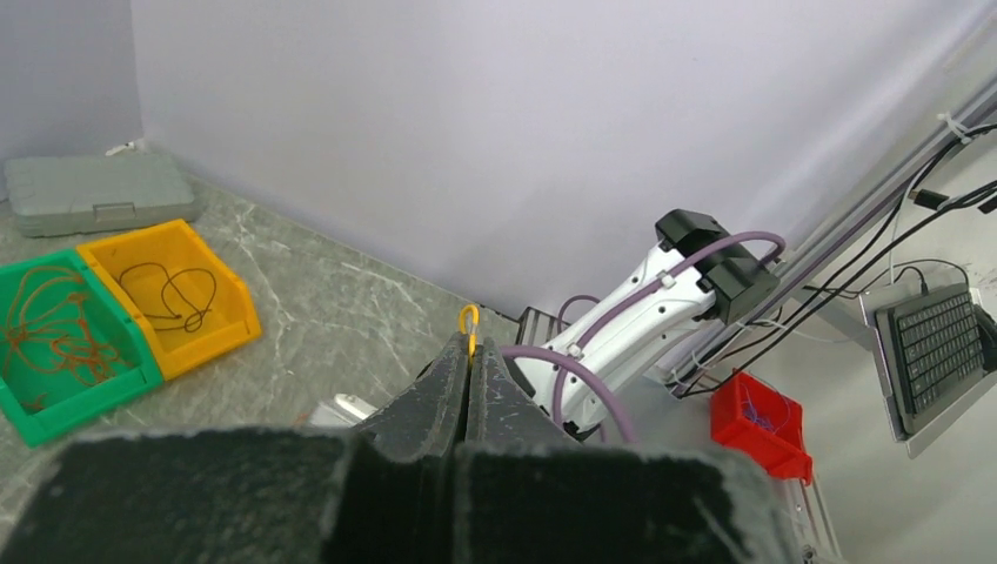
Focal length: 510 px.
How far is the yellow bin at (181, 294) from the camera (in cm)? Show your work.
Physical size: about 18.4 cm
Edges: (136, 231), (220, 354)
Apparent size = sqrt((220 - 136)^2 + (354 - 231)^2) = 149 px
Depth = focal length * physical size / apparent size = 510 * 18.4 / 149 = 63.0 cm
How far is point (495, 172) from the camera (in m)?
0.751
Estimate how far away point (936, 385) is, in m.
0.625
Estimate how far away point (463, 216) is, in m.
0.812
